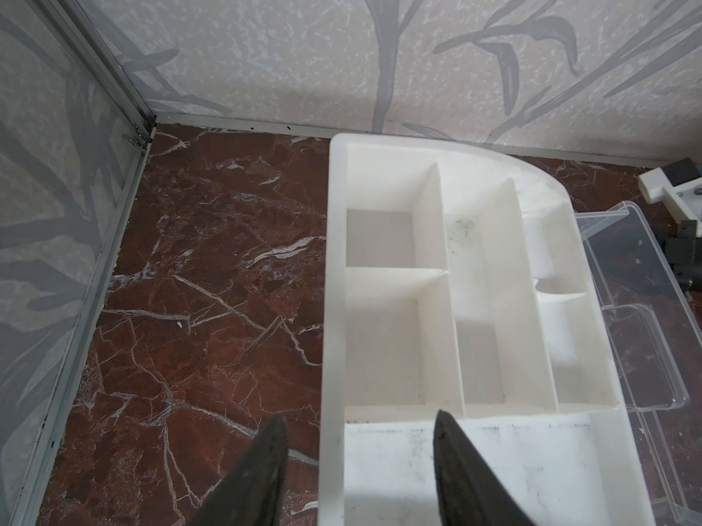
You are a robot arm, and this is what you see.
Can you estimate how far the surface at x=124, y=470 is from the surface at x=431, y=209? Answer in a sentence.
Answer:
It comes to 0.408 m.
Say the depth of the surface at x=460, y=204. Answer in a sentence.
Answer:
That's 0.199 m.
Am I right that the surface at x=189, y=370 is closer to the camera than the surface at x=145, y=166, or not? (yes/no)
Answer:
Yes.
Of the surface at x=452, y=63 and the surface at x=431, y=209, which is a longer way from the camera? Answer in a sentence.
Answer:
The surface at x=452, y=63 is further away.
What depth does the camera see the surface at x=34, y=438 at? Tell me briefly.
Answer:
0.369 m from the camera.
Determine whether the surface at x=124, y=470 is positioned at a distance of less than 0.81 m from the camera. (yes/no)
Answer:
Yes.
If I drew a straight line from the surface at x=34, y=438 to the surface at x=189, y=370, how long would it be? Tell me briefly.
Answer:
Around 0.204 m.
